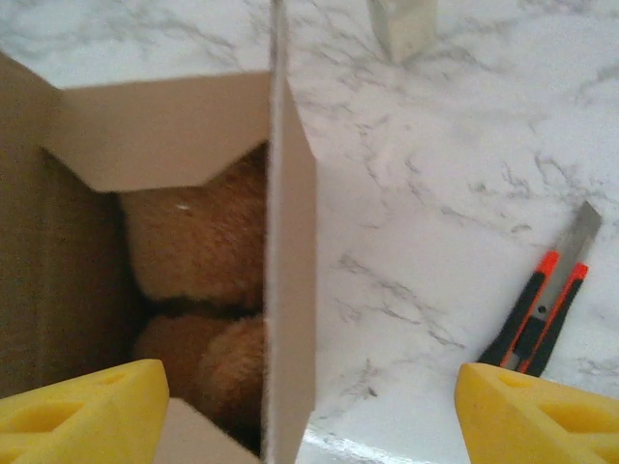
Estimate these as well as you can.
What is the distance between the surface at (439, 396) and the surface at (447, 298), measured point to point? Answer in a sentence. That's roughly 8.1 centimeters.
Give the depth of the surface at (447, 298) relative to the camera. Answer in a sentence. I'd say 31.5 centimeters.
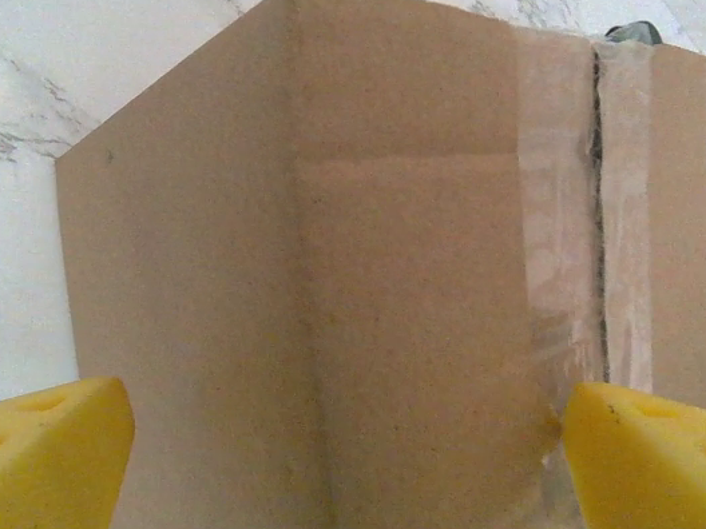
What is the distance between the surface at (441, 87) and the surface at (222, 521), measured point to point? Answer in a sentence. That's roughly 9.0 centimeters.
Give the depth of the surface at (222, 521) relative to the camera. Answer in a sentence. I'd say 10.3 centimeters.
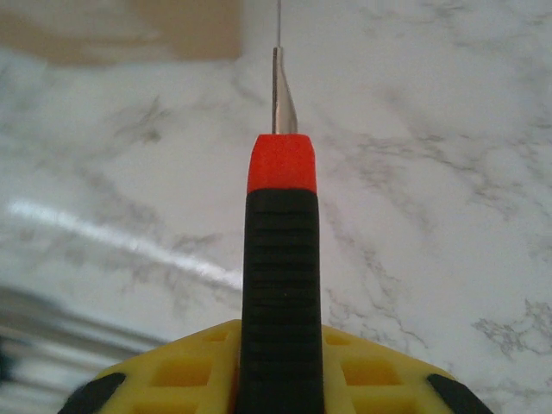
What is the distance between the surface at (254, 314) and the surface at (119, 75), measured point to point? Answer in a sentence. That's roughly 24.1 centimeters.
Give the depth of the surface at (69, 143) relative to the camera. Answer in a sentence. I'd say 24.7 centimeters.
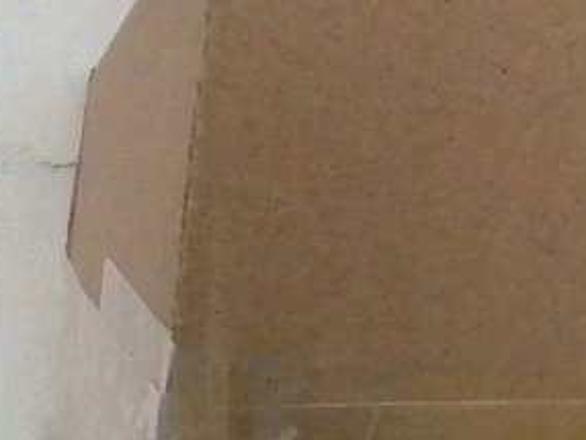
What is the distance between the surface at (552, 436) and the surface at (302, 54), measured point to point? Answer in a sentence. That's roughly 4.2 centimeters.
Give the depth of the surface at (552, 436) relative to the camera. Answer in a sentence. I'd say 7.2 centimeters.
